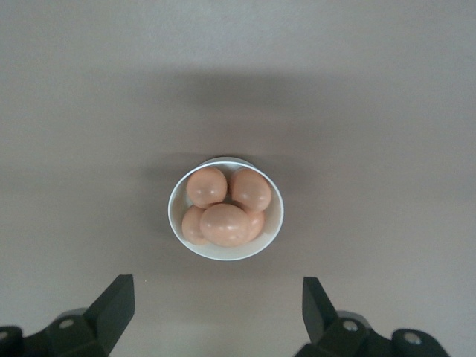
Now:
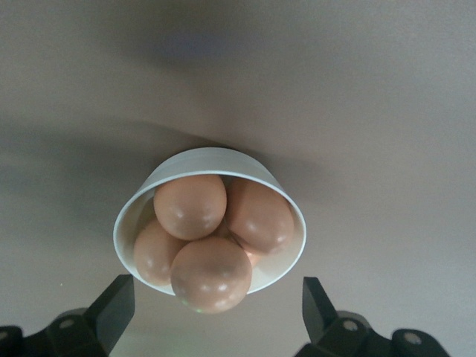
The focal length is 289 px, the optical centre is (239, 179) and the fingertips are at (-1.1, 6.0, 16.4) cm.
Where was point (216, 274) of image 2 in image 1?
[225, 220]
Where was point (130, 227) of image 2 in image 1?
[178, 215]
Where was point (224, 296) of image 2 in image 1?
[234, 233]
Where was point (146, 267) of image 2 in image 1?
[190, 234]
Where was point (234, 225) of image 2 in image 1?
[234, 196]
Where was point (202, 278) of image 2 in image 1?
[218, 223]
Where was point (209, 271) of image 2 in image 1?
[221, 219]
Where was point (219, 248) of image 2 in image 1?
[225, 207]
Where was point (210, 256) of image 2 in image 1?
[220, 211]
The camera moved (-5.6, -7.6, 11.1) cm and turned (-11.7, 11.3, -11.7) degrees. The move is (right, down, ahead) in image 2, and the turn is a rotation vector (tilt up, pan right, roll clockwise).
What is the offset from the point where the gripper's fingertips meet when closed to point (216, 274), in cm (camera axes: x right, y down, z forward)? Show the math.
Match in image 1: (225, 220)
Lens distortion: small
With the camera's turn undone = (225, 220) rotated by (11.7, -11.3, 11.7) degrees = (165, 152)
Shift in y = 152 - 274 = -122 px
Pixels from centre = 152 - 179 = -27 px
Depth = (focal length * move down - pixels from centre * move ahead) / shift = (289 * (-7.6) - (-27) * 11.1) / (-122) = (-2196.4 - (-299.7)) / (-122) = -1896.7 / (-122) = 15.5 cm
Right of the camera = (x - centre x) * depth / focal length = (216 - 239) * 15.5 / 289 = -1.2 cm
Down from the camera = (y - centre y) * depth / focal length = (274 - 179) * 15.5 / 289 = 5.1 cm
From the fingertips = (right, down, depth) - fingertips = (-1.2, 5.1, 15.5) - (-1.1, 6.0, 16.4) = (-0.1, -0.9, -0.9) cm
Between the fingers? yes
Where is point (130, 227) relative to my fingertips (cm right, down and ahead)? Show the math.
Match in image 1: (178, 215)
Lens distortion: small
With the camera's turn undone = (178, 215) rotated by (11.7, -11.3, 11.7) degrees = (115, 136)
Shift in y = 136 - 227 = -91 px
Pixels from centre = 136 - 179 = -43 px
Depth = (focal length * move down - pixels from centre * move ahead) / shift = (289 * (-7.6) - (-43) * 11.1) / (-91) = (-2196.4 - (-477.3)) / (-91) = -1719.1 / (-91) = 18.9 cm
Right of the camera = (x - centre x) * depth / focal length = (130 - 239) * 18.9 / 289 = -7.1 cm
Down from the camera = (y - centre y) * depth / focal length = (227 - 179) * 18.9 / 289 = 3.1 cm
From the fingertips = (right, down, depth) - fingertips = (-7.1, 3.1, 18.9) - (-1.1, 6.0, 16.4) = (-6.0, -2.9, 2.5) cm
Between the fingers? no
